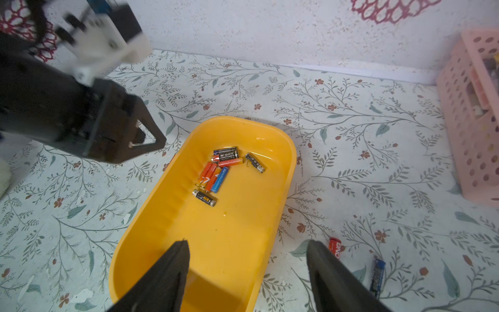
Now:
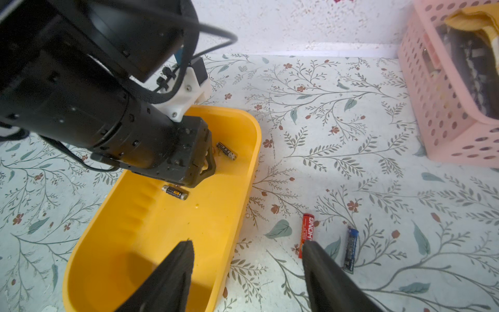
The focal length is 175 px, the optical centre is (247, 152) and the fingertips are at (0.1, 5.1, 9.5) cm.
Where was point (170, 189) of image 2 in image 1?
[200, 195]
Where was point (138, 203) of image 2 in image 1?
[170, 204]
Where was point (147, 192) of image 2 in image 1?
[179, 194]
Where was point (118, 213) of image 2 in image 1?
[154, 213]
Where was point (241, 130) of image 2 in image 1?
[274, 145]
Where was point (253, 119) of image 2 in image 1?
[287, 137]
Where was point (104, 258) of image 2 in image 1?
[140, 252]
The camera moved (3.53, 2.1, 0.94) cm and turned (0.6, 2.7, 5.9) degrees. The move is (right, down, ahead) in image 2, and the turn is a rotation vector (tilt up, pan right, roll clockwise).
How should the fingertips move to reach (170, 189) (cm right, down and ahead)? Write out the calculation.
In image 1: (200, 195)
Lens distortion: small
Corrected for the turn = (200, 195) rotated by (-0.6, -2.7, -5.9) degrees = (196, 203)
Disparity in x = 196 - 170 = 26 px
Pixels from centre = 196 - 247 = -51 px
Depth = (focal length · move right - pixels from centre · move ahead) / disparity = (175 · 3.53 - (-51) · 0.94) / 26 = (617.75 - (-47.94)) / 26 = 665.69 / 26 = 25.6 cm
Right of the camera ≈ -11.2 cm
Down from the camera ≈ 5.1 cm
From the fingertips = (right, down, depth) - fingertips = (-11.2, 5.1, 25.6) - (0.1, 5.1, 9.5) = (-11.3, 0.0, 16.1) cm
If I closed now, would that point be between the fingertips? no
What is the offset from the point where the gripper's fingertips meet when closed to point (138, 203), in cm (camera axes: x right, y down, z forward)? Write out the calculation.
In image 1: (170, 204)
Lens distortion: small
Corrected for the turn = (170, 204) rotated by (-0.6, -2.7, -5.9) degrees = (166, 215)
Disparity in x = 166 - 138 = 28 px
Pixels from centre = 166 - 247 = -81 px
Depth = (focal length · move right - pixels from centre · move ahead) / disparity = (175 · 3.53 - (-81) · 0.94) / 28 = (617.75 - (-76.14)) / 28 = 693.89 / 28 = 24.8 cm
Right of the camera ≈ -15.5 cm
Down from the camera ≈ 6.7 cm
From the fingertips = (right, down, depth) - fingertips = (-15.5, 6.7, 24.8) - (0.1, 5.1, 9.5) = (-15.6, 1.6, 15.3) cm
If I closed now, would that point be between the fingertips? no
